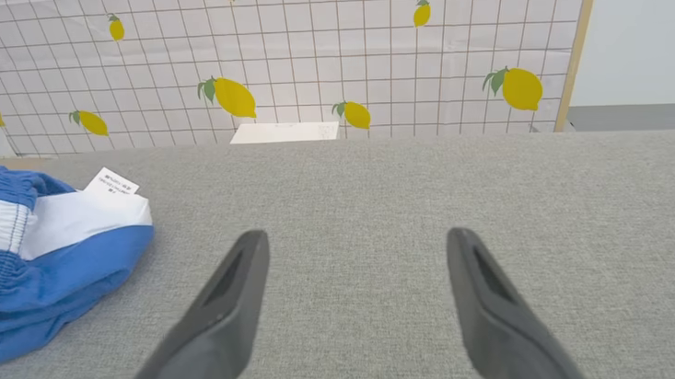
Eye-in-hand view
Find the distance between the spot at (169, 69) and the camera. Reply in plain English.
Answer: About 37.0 inches.
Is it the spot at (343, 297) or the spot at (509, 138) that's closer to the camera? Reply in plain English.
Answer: It's the spot at (343, 297).
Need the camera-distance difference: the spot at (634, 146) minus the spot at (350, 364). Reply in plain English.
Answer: I'd say 6.9 inches.
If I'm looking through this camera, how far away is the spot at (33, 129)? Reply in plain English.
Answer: Approximately 41.2 inches.
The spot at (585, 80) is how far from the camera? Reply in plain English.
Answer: It's roughly 42.2 inches from the lens.
